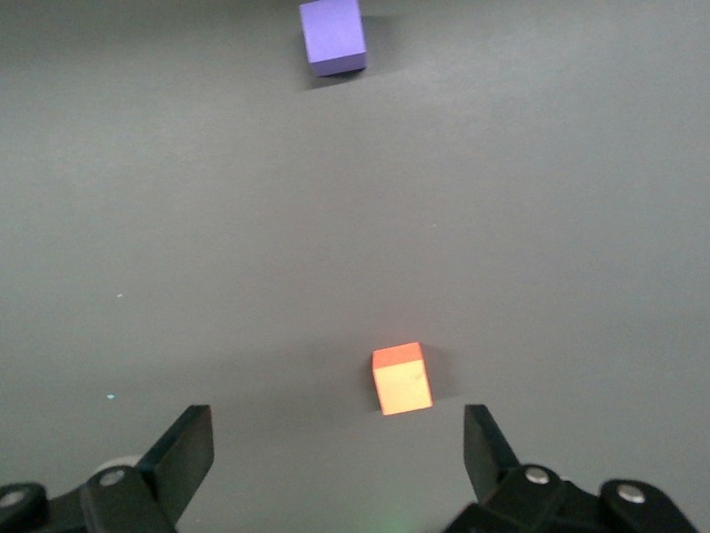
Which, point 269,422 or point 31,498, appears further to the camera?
point 269,422

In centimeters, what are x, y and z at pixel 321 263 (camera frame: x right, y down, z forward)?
(-4.8, -0.6, 55.9)

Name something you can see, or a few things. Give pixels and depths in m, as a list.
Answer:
- orange block (401, 379): 0.521 m
- purple block (332, 36): 0.457 m

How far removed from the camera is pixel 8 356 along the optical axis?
0.601 m

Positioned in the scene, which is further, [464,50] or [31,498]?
[464,50]

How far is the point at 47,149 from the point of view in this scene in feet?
1.800

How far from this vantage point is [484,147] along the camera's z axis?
52.6cm

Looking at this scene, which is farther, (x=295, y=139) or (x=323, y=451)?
(x=323, y=451)

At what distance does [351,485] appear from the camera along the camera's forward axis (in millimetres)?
614

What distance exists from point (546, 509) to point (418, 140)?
484 millimetres

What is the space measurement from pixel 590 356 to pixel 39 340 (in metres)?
0.756

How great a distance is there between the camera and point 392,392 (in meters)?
0.524

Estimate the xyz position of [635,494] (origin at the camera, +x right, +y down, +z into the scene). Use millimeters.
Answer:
(61, 50, 94)

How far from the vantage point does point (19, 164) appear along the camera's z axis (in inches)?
21.81

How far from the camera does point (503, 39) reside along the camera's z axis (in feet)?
1.653

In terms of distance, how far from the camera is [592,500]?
0.103 m

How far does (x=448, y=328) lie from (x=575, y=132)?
28.7 centimetres

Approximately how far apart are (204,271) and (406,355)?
11.26 inches
